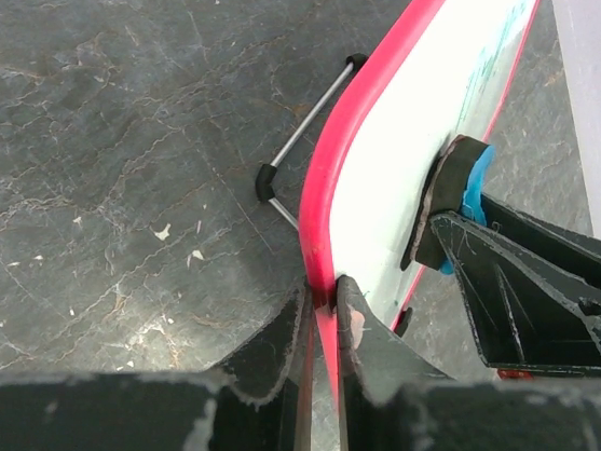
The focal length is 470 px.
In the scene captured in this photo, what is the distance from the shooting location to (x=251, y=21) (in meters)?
0.32

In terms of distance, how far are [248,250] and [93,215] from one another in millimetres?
97

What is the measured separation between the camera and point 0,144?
235 mm

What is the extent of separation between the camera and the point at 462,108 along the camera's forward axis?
0.652ft

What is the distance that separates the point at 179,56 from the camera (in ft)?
0.95

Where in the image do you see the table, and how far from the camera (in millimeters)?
(28, 131), 242 millimeters

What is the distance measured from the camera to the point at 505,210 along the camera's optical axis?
220 mm

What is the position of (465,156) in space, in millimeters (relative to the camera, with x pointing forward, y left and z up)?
(208, -75, 31)

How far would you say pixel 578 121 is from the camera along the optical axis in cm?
63.8

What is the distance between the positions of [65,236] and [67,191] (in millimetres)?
24

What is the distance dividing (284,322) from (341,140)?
0.04m

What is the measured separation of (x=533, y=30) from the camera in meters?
0.57

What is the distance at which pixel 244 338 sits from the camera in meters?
0.31

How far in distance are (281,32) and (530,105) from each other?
368 millimetres

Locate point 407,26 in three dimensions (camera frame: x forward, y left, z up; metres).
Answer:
(0.110, -0.026, 0.048)

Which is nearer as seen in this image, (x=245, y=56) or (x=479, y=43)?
(x=479, y=43)

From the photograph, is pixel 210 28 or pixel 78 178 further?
pixel 210 28

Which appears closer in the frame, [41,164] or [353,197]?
[353,197]
